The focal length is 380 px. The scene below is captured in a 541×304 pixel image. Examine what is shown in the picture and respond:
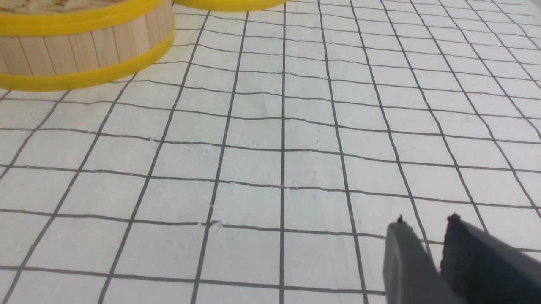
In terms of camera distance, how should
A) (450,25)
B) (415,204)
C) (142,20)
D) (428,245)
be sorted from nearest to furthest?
(428,245) < (415,204) < (142,20) < (450,25)

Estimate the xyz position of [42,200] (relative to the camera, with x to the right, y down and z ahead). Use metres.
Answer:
(-0.154, 0.027, 0.252)

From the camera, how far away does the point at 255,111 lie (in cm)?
34.7

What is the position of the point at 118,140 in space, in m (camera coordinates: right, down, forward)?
(-0.125, -0.015, 0.301)

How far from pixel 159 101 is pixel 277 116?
107mm

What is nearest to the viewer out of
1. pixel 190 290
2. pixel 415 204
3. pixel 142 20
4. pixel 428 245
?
pixel 190 290

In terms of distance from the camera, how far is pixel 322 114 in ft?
1.157

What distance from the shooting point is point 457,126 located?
356mm

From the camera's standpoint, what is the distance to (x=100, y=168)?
277 mm

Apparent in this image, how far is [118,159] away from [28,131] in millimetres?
80

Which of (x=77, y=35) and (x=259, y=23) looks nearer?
(x=77, y=35)

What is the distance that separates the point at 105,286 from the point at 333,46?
1.174 ft

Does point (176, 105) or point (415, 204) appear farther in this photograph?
point (176, 105)

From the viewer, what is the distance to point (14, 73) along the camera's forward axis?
0.332 meters

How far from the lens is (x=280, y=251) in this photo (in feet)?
0.785

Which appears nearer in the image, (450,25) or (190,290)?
(190,290)

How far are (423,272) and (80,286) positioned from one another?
193 mm

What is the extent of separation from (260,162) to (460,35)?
14.82 inches

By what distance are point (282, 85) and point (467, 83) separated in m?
0.204

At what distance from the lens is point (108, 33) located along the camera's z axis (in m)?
0.340

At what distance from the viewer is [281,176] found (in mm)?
288

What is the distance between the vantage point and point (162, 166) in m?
0.285

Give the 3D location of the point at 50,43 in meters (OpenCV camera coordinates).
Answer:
(-0.189, -0.096, 0.320)
